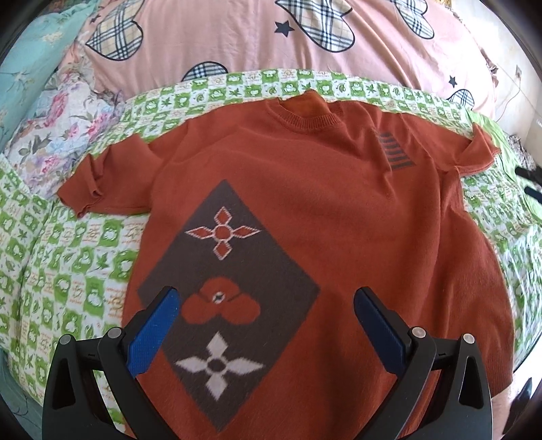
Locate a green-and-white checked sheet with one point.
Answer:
(68, 271)

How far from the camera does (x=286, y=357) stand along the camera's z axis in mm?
144

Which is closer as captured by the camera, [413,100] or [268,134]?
[268,134]

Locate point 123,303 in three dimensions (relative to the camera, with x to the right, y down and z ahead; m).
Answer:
(-0.161, 0.085, 0.183)

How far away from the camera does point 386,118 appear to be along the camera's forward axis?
1.063 feet

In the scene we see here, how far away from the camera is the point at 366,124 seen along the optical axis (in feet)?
1.019

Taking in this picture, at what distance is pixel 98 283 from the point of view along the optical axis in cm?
19.7

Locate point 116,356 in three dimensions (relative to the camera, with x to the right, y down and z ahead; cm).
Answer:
(-5.3, 4.6, 4.9)

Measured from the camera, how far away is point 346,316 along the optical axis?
0.505 ft

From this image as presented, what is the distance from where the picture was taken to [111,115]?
392mm

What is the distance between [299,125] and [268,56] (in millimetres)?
250

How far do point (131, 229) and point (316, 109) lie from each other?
36.2 centimetres

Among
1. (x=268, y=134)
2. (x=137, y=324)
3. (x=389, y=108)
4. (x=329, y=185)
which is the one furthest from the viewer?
(x=389, y=108)

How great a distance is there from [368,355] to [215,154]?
0.278 metres

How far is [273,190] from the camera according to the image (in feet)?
0.709

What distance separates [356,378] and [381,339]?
0.083m

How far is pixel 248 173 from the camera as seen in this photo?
0.233 m

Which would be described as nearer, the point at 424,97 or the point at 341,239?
the point at 341,239

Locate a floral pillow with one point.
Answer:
(51, 129)
